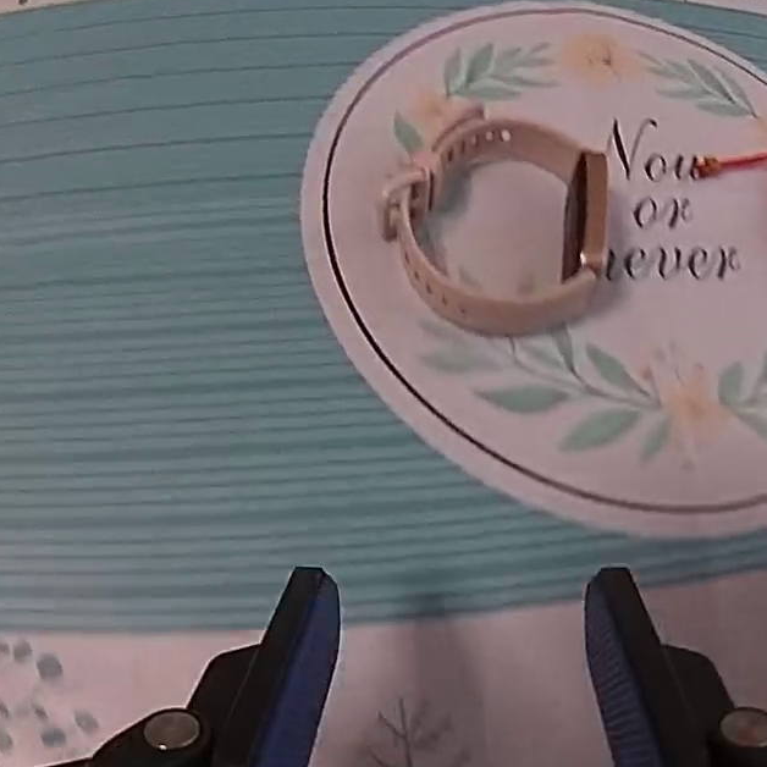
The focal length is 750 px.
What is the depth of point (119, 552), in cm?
16.0
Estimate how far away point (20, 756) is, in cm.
13.4
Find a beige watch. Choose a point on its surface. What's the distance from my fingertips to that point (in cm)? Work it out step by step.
Where the fingertips would meet: pixel (463, 576), depth: about 13.1 cm
Beige watch: pixel (473, 141), depth: about 21.2 cm
Forward = object depth - fingertip depth = 21.2 - 13.1 = 8.1 cm
Right of the fingertips: about 0.3 cm
Down from the fingertips: about -10.5 cm
Distance = sqrt(forward^2 + right^2 + down^2) = sqrt(8.1^2 + 0.3^2 + (-10.5)^2) = 13.3 cm
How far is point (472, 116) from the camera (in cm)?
21.0
